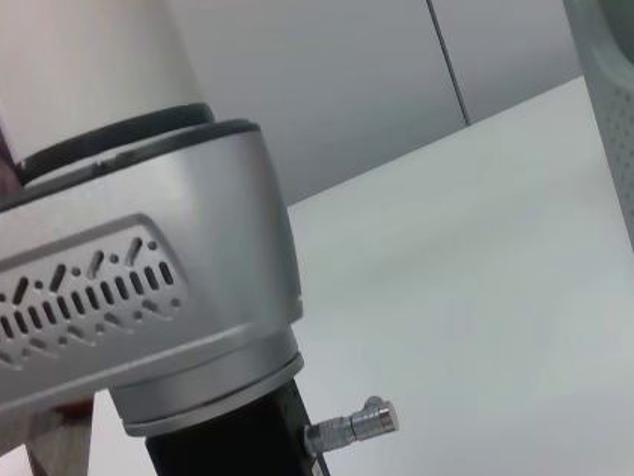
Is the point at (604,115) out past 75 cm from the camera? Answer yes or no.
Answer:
No.
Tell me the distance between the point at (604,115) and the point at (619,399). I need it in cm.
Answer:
13.5
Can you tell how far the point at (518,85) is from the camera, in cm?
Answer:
82.2
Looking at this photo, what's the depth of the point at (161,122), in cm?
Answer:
24.1
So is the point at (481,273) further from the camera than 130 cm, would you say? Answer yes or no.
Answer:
No.
